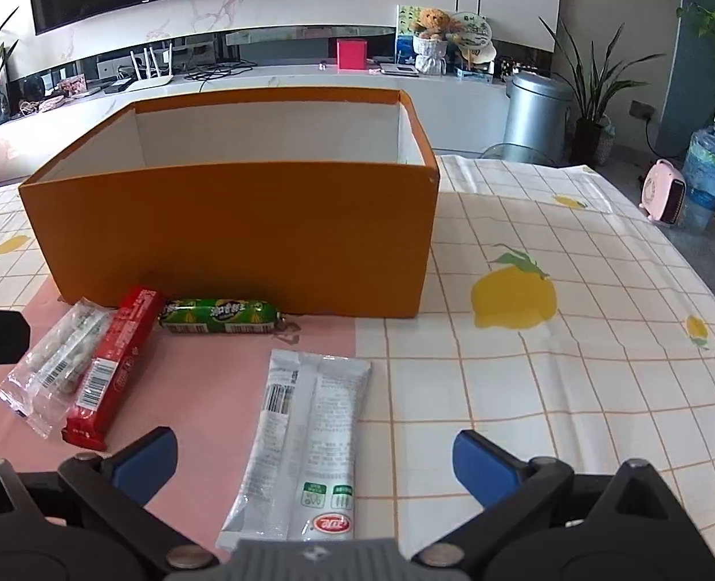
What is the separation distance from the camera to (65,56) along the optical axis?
1507 millimetres

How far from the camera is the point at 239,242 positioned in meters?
0.270

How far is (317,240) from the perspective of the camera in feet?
0.887

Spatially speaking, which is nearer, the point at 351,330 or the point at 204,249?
the point at 204,249

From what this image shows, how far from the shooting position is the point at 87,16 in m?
1.324

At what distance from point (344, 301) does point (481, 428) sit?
0.128 meters

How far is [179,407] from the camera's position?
0.240 meters

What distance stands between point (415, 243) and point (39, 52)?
7.582 ft

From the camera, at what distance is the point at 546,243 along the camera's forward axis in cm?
41.1

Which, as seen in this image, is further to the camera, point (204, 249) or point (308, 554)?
point (204, 249)

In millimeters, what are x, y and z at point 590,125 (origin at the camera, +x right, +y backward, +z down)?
(1069, -1650, -770)

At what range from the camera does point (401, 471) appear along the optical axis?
0.716ft

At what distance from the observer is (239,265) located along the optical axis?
0.282m

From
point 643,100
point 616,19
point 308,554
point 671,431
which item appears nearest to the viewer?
point 308,554

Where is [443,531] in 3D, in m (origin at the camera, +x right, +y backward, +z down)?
(0.046, -0.192, 0.121)

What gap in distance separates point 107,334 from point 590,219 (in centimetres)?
51.1

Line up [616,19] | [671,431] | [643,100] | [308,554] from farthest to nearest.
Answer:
[643,100], [616,19], [671,431], [308,554]

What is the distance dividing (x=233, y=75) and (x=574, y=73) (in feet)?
4.937

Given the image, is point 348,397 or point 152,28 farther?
point 152,28

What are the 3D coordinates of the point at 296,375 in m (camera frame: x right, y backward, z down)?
(-0.037, -0.255, 0.051)

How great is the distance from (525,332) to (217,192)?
23.4cm

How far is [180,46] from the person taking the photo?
5.183 feet

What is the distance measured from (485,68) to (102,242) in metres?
1.799
